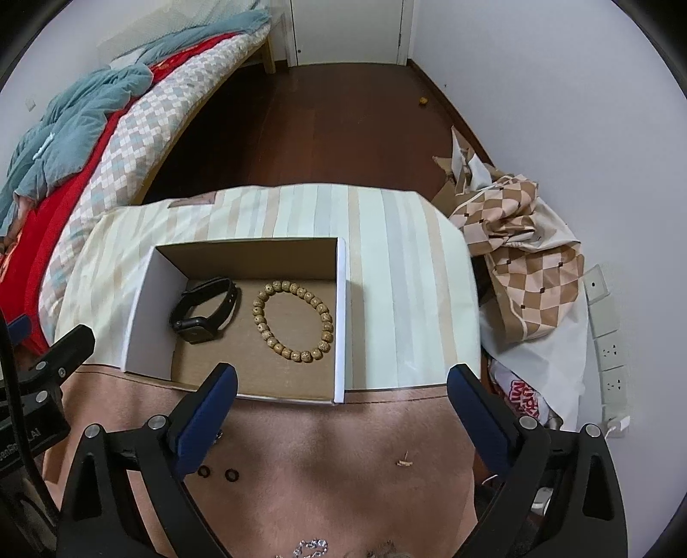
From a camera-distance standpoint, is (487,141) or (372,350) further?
(487,141)

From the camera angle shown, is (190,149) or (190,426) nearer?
(190,426)

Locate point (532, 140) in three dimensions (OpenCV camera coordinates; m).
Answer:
(0.616, -0.493, 0.588)

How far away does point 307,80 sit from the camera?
1312 mm

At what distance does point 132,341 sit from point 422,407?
9.95 inches

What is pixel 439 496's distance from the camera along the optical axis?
173 mm

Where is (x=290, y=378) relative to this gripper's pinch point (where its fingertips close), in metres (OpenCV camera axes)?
(-0.046, 0.039, 0.089)

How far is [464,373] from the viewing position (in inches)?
3.59

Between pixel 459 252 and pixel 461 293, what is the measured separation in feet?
0.146

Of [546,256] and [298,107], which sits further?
[298,107]

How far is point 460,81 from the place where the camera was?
0.904m

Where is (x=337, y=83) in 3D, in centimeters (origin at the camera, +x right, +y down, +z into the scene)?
(-3.3, -130.8, 128.2)

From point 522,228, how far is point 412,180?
1.762ft

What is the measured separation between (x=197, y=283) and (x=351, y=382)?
185 mm

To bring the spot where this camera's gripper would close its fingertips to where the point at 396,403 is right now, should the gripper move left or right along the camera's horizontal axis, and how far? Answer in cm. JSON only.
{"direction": "right", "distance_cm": 4.5}

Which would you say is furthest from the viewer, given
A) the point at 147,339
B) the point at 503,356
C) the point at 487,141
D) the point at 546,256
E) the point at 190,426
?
the point at 487,141

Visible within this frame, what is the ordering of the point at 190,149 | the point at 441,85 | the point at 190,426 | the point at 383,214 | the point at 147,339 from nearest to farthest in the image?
the point at 190,426 < the point at 147,339 < the point at 383,214 < the point at 190,149 < the point at 441,85

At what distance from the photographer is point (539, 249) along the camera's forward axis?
0.481 metres

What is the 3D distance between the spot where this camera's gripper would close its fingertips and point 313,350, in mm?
99

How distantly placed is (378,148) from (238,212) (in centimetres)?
90.8

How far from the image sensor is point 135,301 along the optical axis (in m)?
0.173

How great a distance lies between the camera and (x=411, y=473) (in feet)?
0.604

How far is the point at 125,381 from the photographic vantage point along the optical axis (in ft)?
0.684

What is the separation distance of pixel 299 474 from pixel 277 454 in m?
0.026

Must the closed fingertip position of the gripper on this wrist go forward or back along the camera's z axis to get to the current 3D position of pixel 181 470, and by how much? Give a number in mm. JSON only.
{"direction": "back", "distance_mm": 77}

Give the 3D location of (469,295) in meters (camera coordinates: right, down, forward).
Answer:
(0.126, 0.004, 0.243)

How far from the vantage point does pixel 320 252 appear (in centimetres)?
21.1
